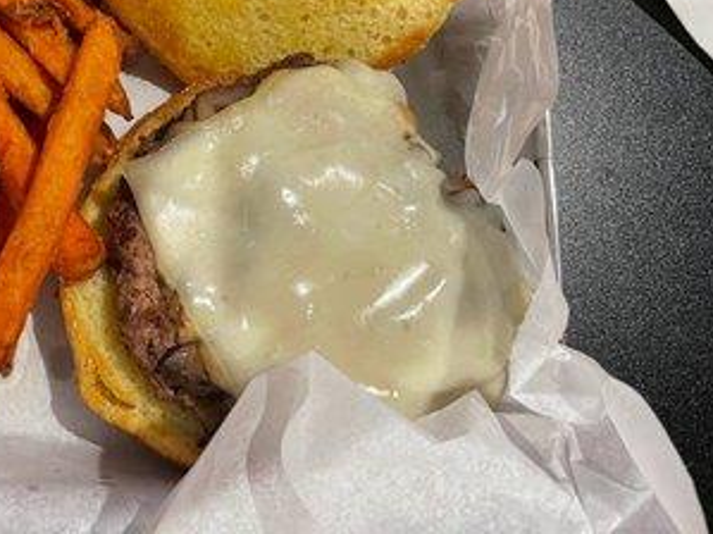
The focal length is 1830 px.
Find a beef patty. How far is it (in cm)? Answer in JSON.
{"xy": [153, 294], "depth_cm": 47.6}
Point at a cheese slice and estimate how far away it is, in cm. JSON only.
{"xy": [332, 244], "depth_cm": 47.8}
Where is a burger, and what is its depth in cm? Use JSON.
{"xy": [284, 84], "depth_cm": 49.7}
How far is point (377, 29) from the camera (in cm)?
54.1
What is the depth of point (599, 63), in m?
0.62
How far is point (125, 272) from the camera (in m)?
0.48
